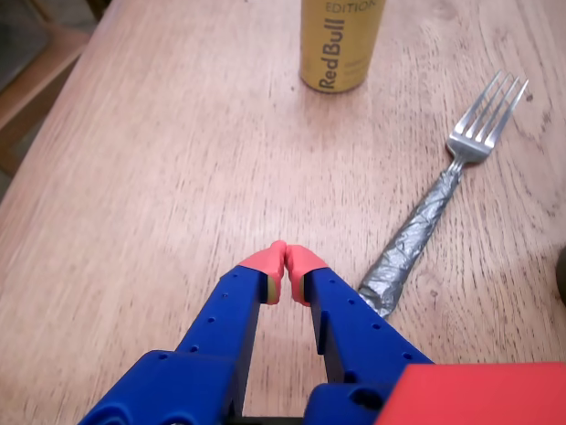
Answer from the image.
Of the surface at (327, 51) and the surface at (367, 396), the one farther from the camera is the surface at (327, 51).
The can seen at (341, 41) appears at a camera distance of 35.0 cm.
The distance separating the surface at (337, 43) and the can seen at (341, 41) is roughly 0.3 cm.
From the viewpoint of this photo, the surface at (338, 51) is 35.8 cm away.
